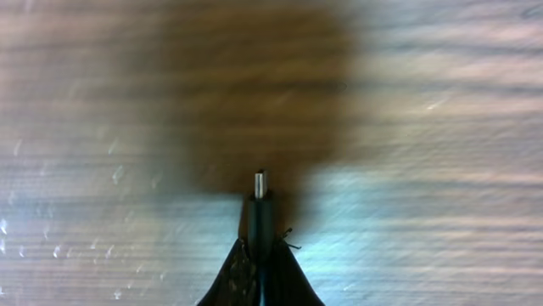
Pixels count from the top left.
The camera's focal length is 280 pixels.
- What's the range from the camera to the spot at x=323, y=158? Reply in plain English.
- 0.082 m or so.
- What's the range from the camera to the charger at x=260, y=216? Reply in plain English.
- 0.082 m or so.
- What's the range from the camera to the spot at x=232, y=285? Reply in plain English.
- 0.062 m or so.
